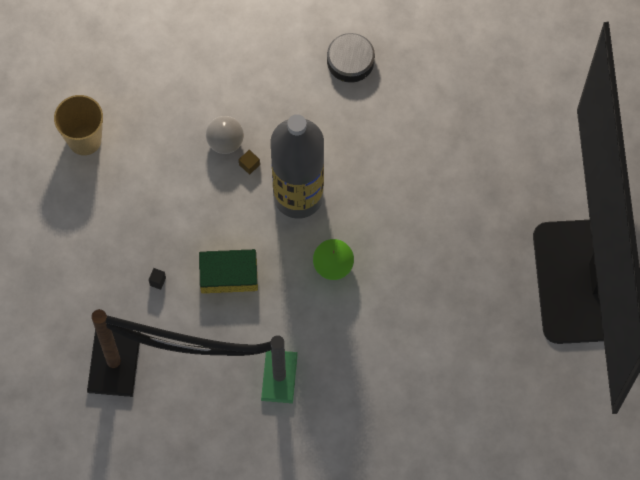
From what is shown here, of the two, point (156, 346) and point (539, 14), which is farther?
point (539, 14)

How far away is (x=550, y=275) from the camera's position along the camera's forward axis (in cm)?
333.7

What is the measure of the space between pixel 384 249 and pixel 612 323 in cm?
46.4

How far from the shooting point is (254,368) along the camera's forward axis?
10.786ft

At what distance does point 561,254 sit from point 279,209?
493 mm

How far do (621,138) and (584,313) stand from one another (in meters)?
0.462

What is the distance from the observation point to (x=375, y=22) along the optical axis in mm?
3515

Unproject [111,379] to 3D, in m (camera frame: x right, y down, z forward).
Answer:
(-0.350, 0.234, 3.265)

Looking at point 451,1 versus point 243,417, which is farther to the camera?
point 451,1

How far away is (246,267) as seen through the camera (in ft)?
10.858

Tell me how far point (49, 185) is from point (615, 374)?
1.041 metres

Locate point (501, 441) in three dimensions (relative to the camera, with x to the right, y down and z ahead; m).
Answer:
(0.303, 0.336, 3.245)

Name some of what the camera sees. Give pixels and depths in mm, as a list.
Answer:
- sponge (228, 271): 3307 mm
- ball (224, 134): 3368 mm

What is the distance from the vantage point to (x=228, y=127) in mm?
3371

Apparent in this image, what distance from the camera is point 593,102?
3.148 m

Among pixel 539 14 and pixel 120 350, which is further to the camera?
pixel 539 14

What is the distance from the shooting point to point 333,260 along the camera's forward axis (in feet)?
10.788

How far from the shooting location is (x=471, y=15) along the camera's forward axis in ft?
11.551
